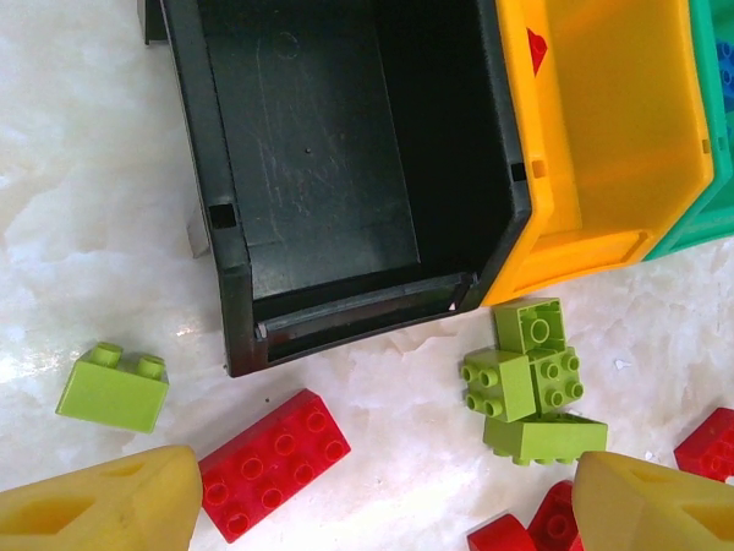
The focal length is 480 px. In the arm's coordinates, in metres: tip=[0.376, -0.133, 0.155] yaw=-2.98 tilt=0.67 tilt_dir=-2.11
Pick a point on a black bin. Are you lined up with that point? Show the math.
Black bin: at (233, 221)
Spot straight below the gripper: (245, 384)
Gap right in the image ≈ -0.020 m
Gap up in the image ≈ 0.058 m
Image right, in the arm's axes = (cos(yaw), sin(yaw)) = (cos(-2.98), sin(-2.98)) = (-0.987, -0.161)
Image up, in the arm's axes = (-sin(yaw), cos(yaw)) = (0.161, -0.987)
Move = gap right × image right + gap up × image up = -0.020 × (-0.987, -0.161) + 0.058 × (0.161, -0.987) = (0.029, -0.054) m
New position = tip + move = (0.376, -0.133) + (0.029, -0.054) = (0.405, -0.187) m
Length of the move = √(0.029² + (-0.054)²) = 0.061 m
Lined up (within 0.02 m)? 0.061 ≥ 0.02, so no
